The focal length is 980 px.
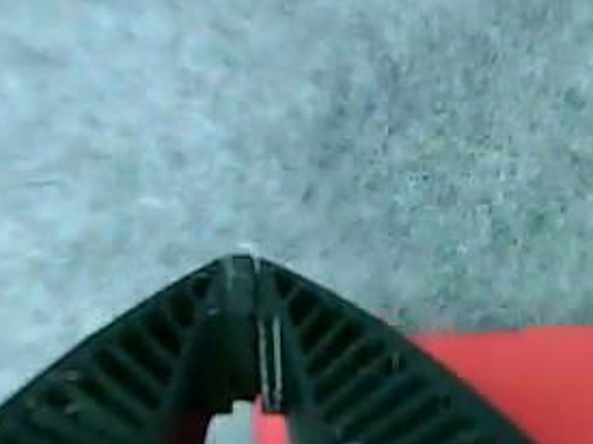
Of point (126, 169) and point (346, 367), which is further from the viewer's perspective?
point (126, 169)

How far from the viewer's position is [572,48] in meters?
0.190

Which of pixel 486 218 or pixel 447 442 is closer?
pixel 447 442

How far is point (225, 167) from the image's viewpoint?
0.606ft

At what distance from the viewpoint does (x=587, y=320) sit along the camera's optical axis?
0.192 metres

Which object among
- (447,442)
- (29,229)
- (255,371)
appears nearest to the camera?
(447,442)

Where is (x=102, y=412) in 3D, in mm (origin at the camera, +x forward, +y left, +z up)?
(101, 19, -19)

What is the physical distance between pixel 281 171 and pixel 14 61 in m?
0.054

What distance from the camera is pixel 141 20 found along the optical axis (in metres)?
0.182

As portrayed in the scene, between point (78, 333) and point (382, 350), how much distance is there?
90 mm

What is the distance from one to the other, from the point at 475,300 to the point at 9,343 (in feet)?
0.288

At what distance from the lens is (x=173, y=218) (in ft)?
0.605

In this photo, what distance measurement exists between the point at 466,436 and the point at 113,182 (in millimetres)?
104

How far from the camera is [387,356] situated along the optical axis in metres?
0.108

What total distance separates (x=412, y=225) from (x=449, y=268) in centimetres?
1.1

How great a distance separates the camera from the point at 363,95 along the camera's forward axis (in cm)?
18.6

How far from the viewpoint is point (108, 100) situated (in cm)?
18.3

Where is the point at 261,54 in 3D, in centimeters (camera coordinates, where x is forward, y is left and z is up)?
(18.4, 0.7, 3.2)

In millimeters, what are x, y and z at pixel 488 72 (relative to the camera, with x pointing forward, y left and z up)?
(189, -37, 29)

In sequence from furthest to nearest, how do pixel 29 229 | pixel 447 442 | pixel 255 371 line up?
pixel 29 229 → pixel 255 371 → pixel 447 442

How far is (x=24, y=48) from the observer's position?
0.181 meters
